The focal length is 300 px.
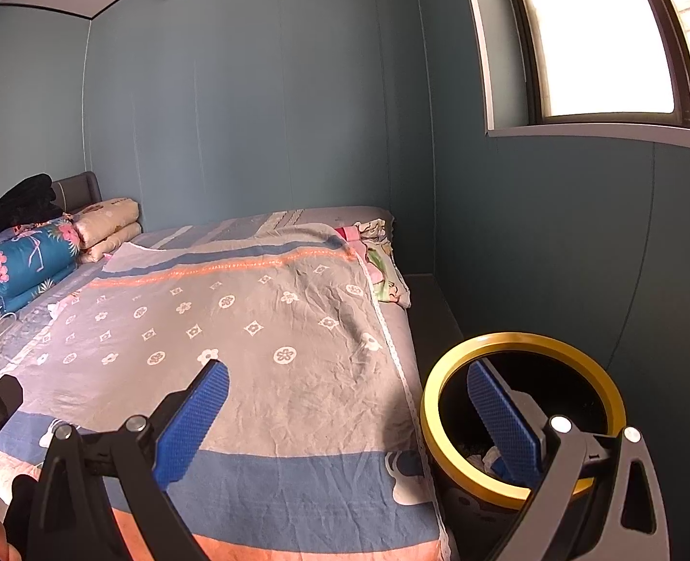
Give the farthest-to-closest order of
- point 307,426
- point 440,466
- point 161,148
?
point 161,148 > point 307,426 > point 440,466

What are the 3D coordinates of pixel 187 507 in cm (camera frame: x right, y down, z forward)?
(-18.9, 27.1, 23.9)

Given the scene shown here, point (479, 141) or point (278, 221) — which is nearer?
point (479, 141)

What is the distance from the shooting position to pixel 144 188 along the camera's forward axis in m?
1.800

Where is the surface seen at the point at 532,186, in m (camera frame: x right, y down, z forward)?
(0.464, -0.231, 0.605)

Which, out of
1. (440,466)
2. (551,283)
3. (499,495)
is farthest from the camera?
(551,283)

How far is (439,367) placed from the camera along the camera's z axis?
35.8 centimetres

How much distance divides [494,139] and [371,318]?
2.283ft

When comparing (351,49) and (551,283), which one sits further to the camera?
(351,49)

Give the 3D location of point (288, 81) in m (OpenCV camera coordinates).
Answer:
(-0.342, -1.187, 1.476)

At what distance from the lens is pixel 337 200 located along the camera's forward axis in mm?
1779

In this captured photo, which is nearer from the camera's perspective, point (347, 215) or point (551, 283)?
point (551, 283)

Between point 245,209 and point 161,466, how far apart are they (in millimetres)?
1943

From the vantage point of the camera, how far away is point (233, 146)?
5.458 ft

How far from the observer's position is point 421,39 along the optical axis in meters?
1.302

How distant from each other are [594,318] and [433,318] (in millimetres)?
1069

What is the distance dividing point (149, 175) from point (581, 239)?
2412 mm

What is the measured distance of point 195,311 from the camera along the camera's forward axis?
0.680 m

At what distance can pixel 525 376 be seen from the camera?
1.254 feet

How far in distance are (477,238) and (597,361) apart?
0.749m

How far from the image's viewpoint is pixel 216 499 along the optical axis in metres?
0.258

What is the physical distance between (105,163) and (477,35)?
264.1cm

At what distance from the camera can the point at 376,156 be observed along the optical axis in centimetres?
164.8
